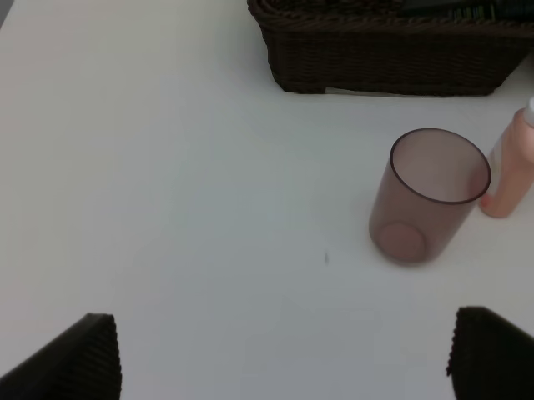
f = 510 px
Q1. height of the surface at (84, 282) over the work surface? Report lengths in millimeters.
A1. Its height is 0 mm.

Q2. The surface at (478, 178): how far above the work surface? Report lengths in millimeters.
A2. It's 92 mm up.

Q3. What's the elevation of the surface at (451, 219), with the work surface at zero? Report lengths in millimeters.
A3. Its height is 78 mm.

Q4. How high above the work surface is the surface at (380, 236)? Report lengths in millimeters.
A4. It's 23 mm up.

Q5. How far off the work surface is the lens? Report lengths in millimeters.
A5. It's 374 mm up.

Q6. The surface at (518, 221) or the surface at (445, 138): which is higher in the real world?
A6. The surface at (445, 138) is higher.

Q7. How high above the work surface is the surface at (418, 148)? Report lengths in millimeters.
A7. Its height is 87 mm.

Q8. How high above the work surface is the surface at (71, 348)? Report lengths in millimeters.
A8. It's 278 mm up.

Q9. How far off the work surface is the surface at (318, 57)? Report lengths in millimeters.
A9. Its height is 64 mm.

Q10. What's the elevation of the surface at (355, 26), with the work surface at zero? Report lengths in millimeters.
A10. Its height is 110 mm.

